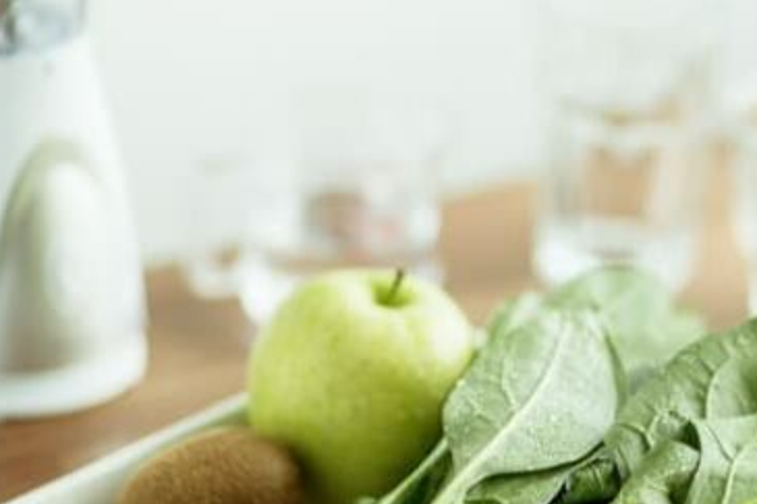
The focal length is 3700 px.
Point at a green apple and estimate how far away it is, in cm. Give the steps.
Position in the image: (357, 378)
Edges: (312, 496), (409, 278)
Size in the image = √((409 − 312)² + (496 − 278)²) = 239 px
Actual size ≈ 9.0 cm
Depth = focal length × actual size ÷ size in the image = 3700 × 9.0 ÷ 239 = 139.3 cm
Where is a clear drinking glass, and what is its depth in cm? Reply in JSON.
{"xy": [623, 127], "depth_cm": 164.4}
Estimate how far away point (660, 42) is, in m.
1.672
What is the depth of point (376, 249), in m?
1.636
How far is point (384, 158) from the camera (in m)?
1.675
